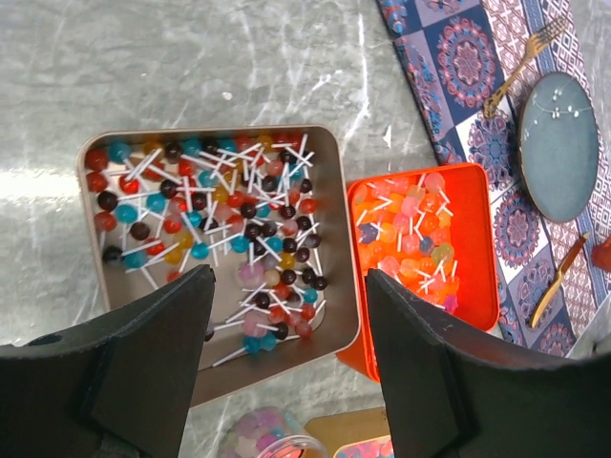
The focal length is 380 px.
The depth of the point at (156, 420) is 0.09 metres.
The point at (293, 299) sits 0.33 metres from the camera.
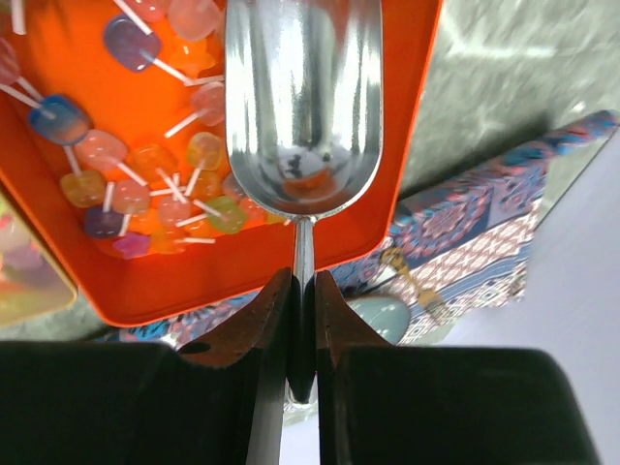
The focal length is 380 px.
The depth of the point at (588, 330) is 0.47 metres.
The point at (412, 168) sits 0.31 metres from the camera.
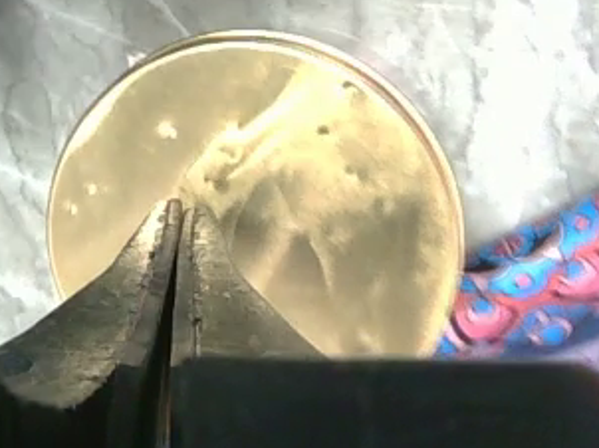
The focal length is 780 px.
The depth of the point at (250, 62) is 0.15 metres.
The point at (480, 264) sits 0.21 metres from the camera.
